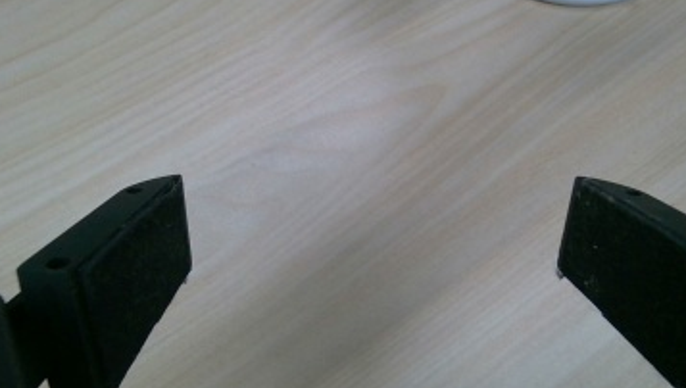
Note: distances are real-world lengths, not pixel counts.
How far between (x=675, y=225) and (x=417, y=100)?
138mm

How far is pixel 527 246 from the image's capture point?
180mm

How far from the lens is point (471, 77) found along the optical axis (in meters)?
0.203

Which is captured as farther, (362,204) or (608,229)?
(362,204)

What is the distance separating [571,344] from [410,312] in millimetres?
67

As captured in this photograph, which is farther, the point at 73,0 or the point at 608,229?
the point at 73,0

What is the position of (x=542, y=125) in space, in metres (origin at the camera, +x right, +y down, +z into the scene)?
(0.095, -0.032, 0.196)

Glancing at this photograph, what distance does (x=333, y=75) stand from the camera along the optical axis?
7.96 inches

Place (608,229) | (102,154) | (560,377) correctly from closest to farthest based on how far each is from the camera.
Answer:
(608,229), (560,377), (102,154)

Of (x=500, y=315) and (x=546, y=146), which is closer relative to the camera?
(x=500, y=315)

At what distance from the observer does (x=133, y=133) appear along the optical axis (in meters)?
0.193

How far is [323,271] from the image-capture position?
17.6 cm

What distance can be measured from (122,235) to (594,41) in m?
0.231

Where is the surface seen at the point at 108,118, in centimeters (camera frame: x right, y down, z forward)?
(-10.9, -3.5, 19.5)

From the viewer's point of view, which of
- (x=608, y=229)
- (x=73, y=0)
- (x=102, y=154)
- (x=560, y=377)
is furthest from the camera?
(x=73, y=0)

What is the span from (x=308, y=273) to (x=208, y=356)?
51 millimetres

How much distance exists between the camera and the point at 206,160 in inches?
7.46

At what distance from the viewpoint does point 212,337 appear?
0.169m

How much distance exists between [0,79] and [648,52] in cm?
31.9

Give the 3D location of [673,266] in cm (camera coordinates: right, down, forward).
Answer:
(5.6, 1.2, 6.9)

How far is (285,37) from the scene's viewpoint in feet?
0.681

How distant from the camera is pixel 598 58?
0.678ft

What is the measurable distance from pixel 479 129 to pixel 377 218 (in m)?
0.065
